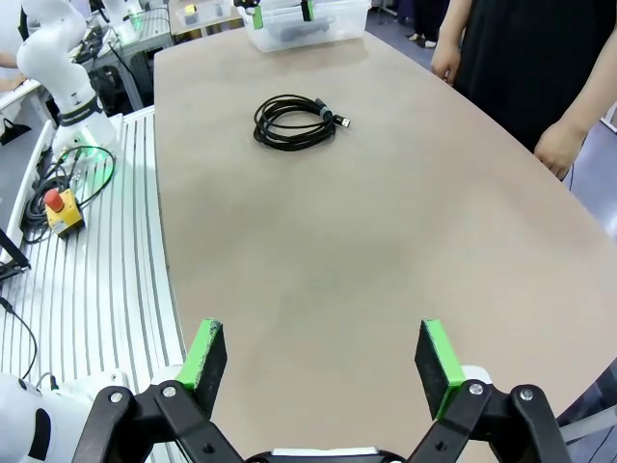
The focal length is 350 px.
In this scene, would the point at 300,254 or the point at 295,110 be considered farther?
the point at 295,110

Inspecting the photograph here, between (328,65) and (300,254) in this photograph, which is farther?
(328,65)

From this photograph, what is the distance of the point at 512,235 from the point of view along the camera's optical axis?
40.5 centimetres

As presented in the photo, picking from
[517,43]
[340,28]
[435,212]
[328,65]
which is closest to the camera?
[435,212]

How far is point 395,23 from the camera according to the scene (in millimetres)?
3437

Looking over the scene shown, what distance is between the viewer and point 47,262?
0.608 meters

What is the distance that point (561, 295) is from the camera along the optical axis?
345 millimetres

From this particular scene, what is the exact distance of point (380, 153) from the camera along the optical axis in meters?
0.513

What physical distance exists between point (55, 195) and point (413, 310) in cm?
70.5

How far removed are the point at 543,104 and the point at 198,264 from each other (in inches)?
28.05

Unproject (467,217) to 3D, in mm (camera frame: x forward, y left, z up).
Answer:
(427, -208, 29)

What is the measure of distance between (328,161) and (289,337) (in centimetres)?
27.4

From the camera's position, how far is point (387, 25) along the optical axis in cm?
337.8

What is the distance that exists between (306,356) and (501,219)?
31.4 centimetres

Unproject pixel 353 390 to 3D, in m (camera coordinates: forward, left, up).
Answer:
(0.307, -0.041, -0.143)

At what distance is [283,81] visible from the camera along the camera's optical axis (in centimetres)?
68.0

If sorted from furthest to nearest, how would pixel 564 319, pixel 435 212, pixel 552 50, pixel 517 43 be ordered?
pixel 517 43, pixel 552 50, pixel 435 212, pixel 564 319

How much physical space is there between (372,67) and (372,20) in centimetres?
357.3

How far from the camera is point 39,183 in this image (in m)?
0.752

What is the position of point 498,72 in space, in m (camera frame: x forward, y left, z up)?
(0.610, -0.406, 0.357)

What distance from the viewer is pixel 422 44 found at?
2.979 m

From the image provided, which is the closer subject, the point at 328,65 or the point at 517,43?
the point at 517,43

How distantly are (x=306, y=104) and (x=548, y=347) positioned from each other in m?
0.530
